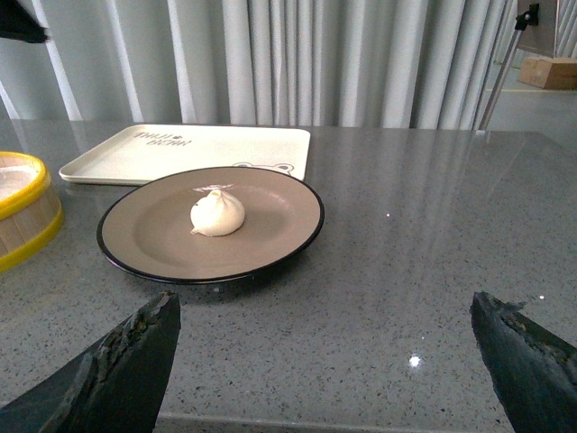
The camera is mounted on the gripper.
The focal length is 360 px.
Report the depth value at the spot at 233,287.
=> roughly 343 mm
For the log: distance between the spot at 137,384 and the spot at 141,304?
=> roughly 266 mm
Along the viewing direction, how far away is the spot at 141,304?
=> roughly 323 mm
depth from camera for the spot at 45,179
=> roughly 407 mm
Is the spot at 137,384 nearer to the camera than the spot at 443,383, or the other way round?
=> the spot at 137,384
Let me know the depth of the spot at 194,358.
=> roughly 272 mm
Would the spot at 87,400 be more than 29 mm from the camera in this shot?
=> yes
